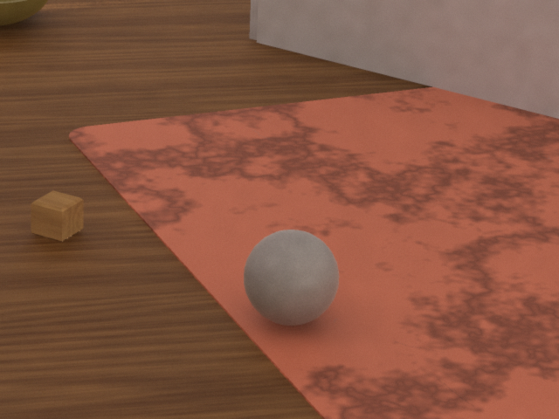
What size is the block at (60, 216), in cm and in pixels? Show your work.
True size ≈ 2.5 cm
Endpoints: (31, 216), (82, 216)
Size in the image = 82 - 31 = 51 px
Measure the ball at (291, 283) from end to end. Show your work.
True size ≈ 4.2 cm
Endpoints: (291, 230), (291, 325)
Size in the image = 325 - 230 = 95 px
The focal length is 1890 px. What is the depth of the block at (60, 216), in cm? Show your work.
Distance from the camera = focal length × true size / size in the image = 1890 × 2.5 / 51 = 92.6 cm
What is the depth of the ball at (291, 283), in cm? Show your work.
Distance from the camera = focal length × true size / size in the image = 1890 × 4.2 / 95 = 83.6 cm
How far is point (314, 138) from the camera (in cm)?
106.6
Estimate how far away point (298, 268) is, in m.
0.826
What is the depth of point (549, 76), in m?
1.107
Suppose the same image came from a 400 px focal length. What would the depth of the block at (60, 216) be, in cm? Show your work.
Distance from the camera = focal length × true size / size in the image = 400 × 2.5 / 51 = 19.6 cm
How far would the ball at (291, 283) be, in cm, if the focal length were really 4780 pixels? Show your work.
Distance from the camera = focal length × true size / size in the image = 4780 × 4.2 / 95 = 211.3 cm
